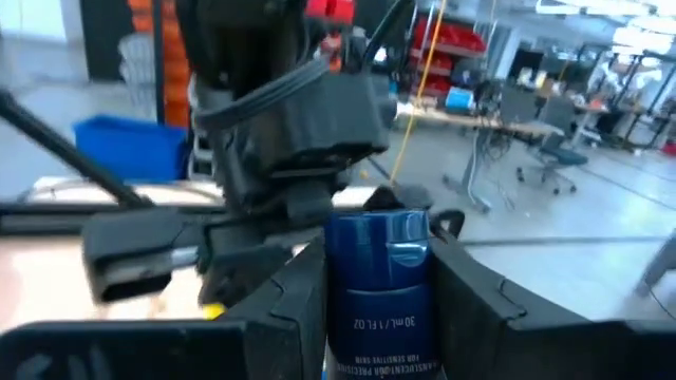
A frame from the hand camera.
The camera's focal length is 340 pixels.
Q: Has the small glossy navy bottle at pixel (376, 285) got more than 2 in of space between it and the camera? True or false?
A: True
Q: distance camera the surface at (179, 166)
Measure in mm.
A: That's 2013 mm.
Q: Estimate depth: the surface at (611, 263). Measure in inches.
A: Estimated at 98.7 in.
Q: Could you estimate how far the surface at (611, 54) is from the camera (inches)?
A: About 189.5 in from the camera.
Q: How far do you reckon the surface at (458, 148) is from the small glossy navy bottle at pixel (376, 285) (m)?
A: About 4.825 m.
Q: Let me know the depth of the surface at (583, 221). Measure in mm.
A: Its depth is about 3119 mm.
